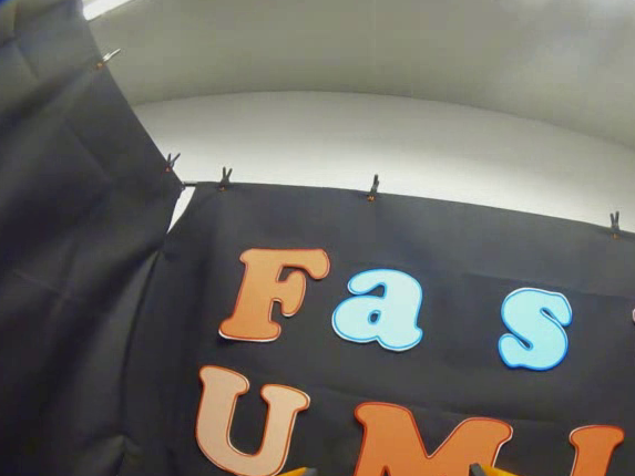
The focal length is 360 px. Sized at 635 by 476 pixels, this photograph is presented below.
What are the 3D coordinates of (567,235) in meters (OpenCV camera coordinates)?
(0.583, -0.030, 0.688)

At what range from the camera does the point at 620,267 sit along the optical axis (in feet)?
1.960

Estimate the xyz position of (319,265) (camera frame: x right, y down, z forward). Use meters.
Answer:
(0.004, 0.068, 0.790)

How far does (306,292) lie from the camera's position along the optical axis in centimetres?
75.9

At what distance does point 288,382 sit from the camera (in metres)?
0.670

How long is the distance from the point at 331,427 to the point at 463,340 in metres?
0.331

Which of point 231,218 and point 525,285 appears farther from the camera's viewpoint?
point 231,218

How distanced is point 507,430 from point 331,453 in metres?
0.350

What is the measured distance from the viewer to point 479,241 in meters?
0.732

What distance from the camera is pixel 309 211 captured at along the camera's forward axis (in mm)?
900

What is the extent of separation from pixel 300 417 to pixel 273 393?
0.081 metres

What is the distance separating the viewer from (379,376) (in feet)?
2.047

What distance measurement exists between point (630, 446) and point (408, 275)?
0.655 metres

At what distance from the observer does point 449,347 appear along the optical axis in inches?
24.07

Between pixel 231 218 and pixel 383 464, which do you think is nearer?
pixel 383 464

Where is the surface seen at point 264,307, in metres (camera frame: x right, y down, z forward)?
(-0.121, 0.169, 0.764)

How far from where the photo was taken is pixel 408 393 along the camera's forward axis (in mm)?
590

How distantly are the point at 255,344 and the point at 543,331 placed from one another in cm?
60.4

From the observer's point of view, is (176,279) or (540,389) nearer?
(540,389)

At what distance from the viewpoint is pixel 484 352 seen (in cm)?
58.1

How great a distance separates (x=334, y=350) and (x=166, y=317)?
0.451m
